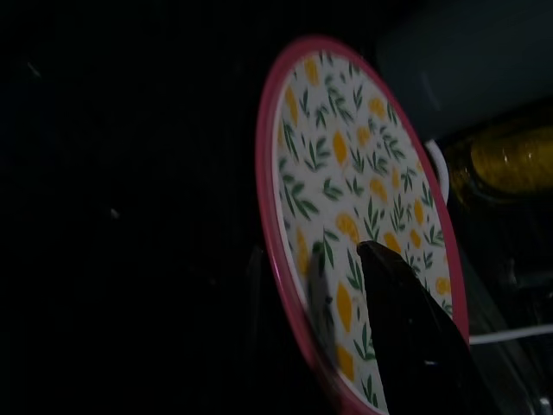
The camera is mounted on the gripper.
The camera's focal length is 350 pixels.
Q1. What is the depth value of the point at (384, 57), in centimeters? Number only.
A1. 31.6

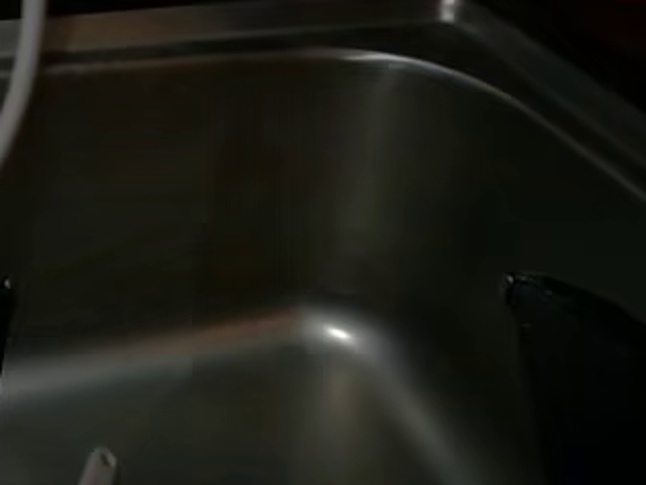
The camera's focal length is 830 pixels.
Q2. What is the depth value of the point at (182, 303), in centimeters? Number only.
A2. 45.2

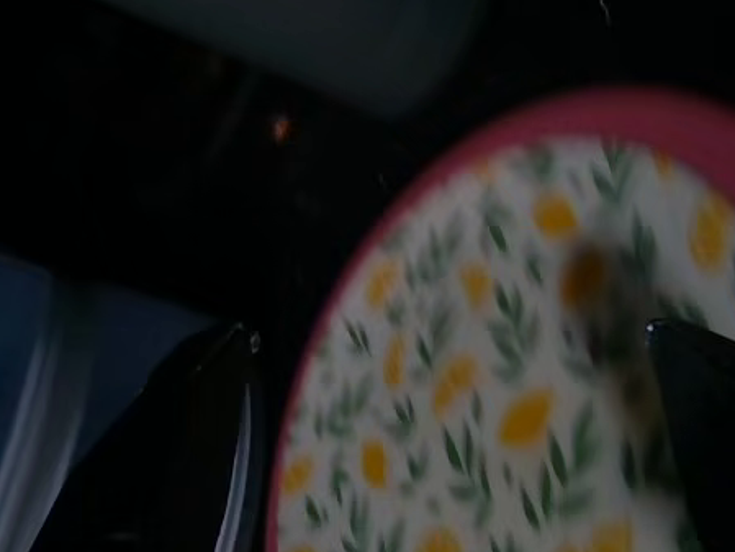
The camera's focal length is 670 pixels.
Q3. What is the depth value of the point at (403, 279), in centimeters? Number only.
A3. 24.4

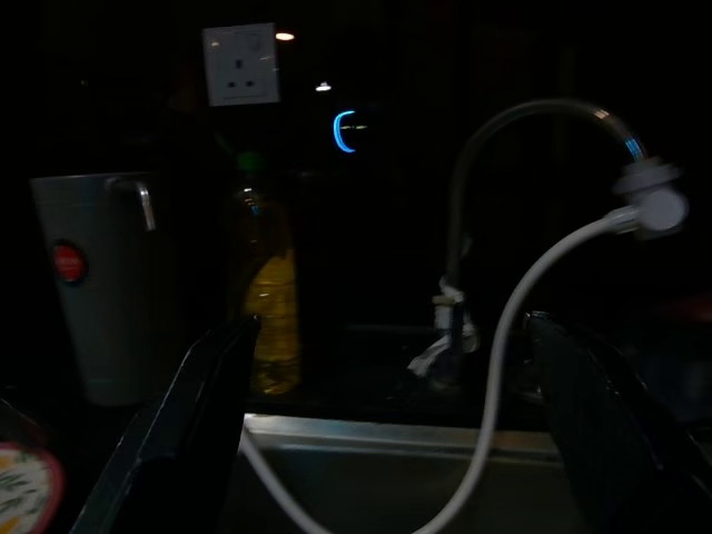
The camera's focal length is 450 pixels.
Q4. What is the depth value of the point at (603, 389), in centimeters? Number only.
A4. 7.6

